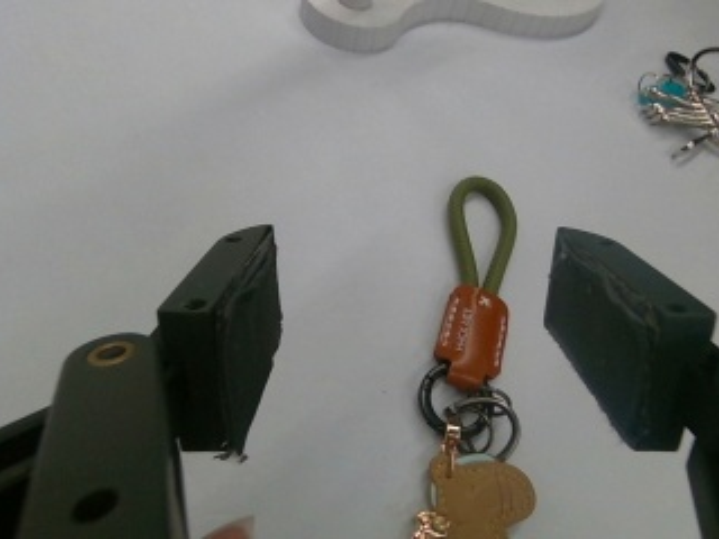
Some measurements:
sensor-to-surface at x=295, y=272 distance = 19.4 centimetres.
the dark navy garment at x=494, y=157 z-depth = Not in view.
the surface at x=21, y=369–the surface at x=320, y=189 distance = 12.6 centimetres.
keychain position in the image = x=475, y=337
